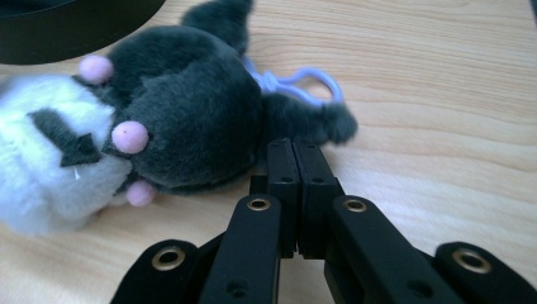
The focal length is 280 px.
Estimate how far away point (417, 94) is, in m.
0.146
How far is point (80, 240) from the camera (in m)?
0.111
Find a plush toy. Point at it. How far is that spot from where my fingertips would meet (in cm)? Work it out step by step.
Where the fingertips would meet: at (289, 168), depth ~ 11.2 cm
Plush toy: at (161, 123), depth ~ 9.0 cm
Ahead = object depth - fingertip depth = 9.0 - 11.2 = -2.2 cm
Right of the fingertips ~ -4.4 cm
Down from the fingertips ~ -1.6 cm
Distance = sqrt(ahead**2 + right**2 + down**2) = sqrt((-2.2)**2 + (-4.4)**2 + (-1.6)**2) = 5.2 cm
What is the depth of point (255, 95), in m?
0.091
